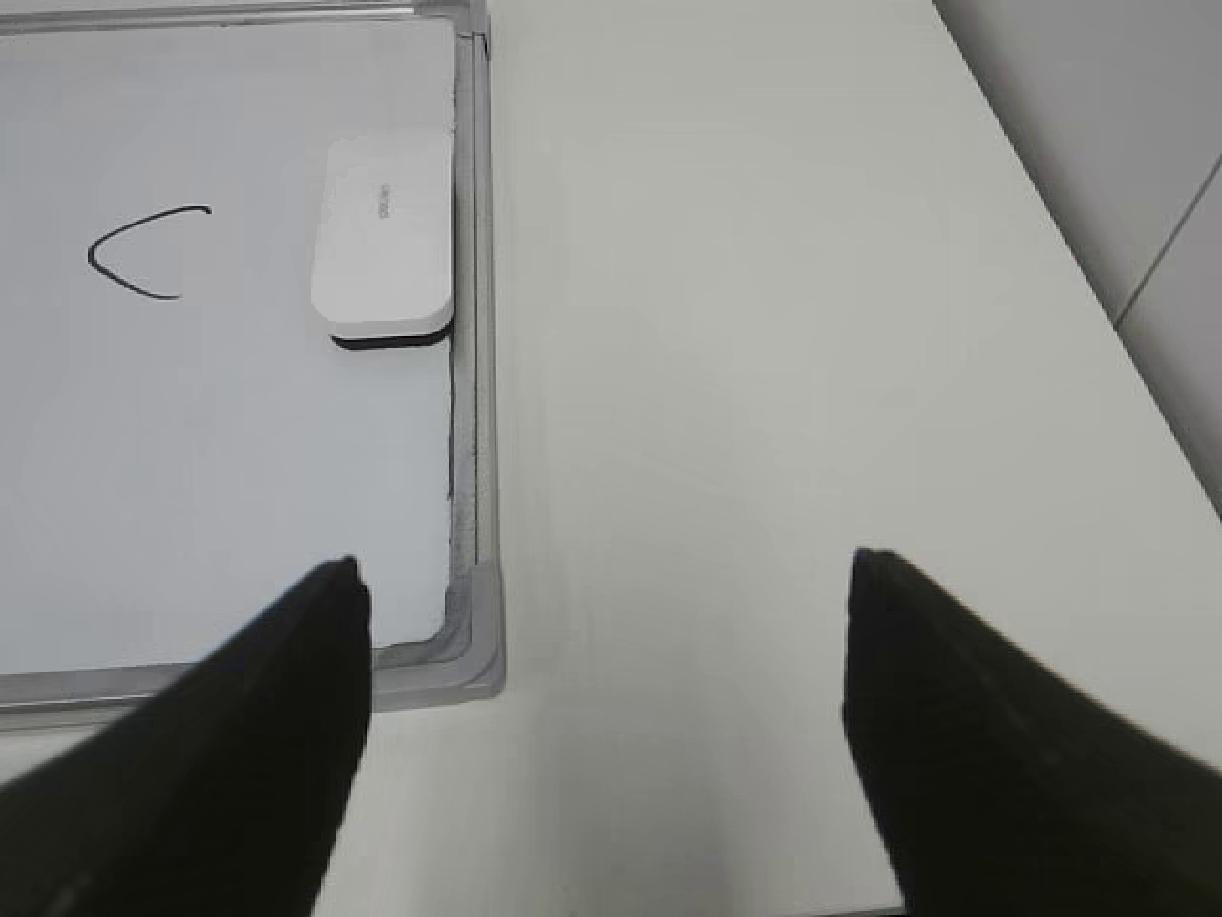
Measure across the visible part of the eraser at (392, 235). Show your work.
True size ≈ 6.5 cm
Opposite edges: (317, 235), (453, 235)
Size in pixels = 453 - 317 = 136 px
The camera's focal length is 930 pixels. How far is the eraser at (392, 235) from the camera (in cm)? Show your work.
Depth = focal length · true size / size in pixels = 930 · 6.5 / 136 = 44.4 cm
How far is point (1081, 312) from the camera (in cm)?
44.3
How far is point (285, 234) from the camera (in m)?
0.471
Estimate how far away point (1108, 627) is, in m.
0.346
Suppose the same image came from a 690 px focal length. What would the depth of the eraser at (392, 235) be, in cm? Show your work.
Depth = focal length · true size / size in pixels = 690 · 6.5 / 136 = 33.0 cm
